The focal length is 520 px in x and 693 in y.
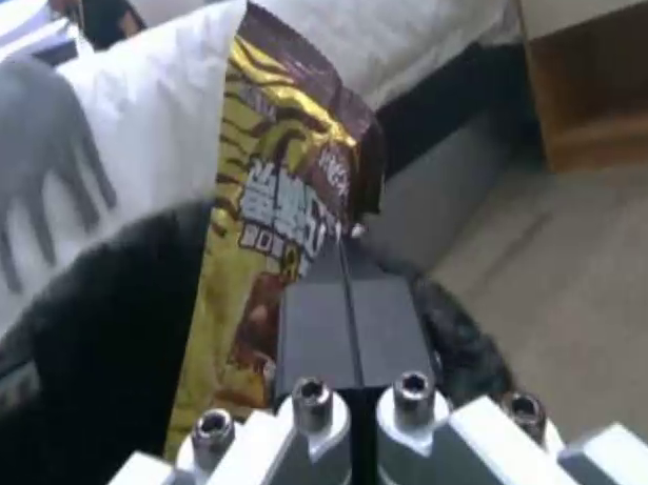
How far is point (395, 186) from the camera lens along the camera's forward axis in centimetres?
113.2

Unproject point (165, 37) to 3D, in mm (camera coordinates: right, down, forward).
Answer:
(-258, -251, 821)

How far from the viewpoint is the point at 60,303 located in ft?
0.86

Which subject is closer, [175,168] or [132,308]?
[132,308]

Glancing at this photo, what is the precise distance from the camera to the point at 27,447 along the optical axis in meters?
0.25

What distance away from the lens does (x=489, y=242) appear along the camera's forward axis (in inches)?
46.84

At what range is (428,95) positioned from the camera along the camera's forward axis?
1217mm

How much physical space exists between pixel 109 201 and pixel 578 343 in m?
0.70

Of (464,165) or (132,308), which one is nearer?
(132,308)

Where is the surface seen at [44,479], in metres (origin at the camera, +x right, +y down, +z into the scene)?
(-0.142, 0.090, 0.260)

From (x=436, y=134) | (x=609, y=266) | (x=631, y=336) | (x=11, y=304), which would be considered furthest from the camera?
(x=436, y=134)

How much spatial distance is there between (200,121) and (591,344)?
64.0cm

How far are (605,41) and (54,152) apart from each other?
1405 mm

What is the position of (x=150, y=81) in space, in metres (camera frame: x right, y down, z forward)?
(-0.266, -0.185, 0.773)

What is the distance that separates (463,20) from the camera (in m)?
1.18

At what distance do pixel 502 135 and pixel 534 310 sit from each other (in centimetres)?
71.2

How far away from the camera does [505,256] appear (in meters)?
1.11

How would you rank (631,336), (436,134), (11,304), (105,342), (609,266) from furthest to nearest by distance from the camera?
(436,134), (609,266), (631,336), (11,304), (105,342)

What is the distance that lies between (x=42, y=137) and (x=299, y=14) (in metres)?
0.48

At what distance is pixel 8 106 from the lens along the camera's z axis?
67.0 centimetres

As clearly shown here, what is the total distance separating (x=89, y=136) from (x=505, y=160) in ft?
3.86

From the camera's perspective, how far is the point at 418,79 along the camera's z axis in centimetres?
112.4
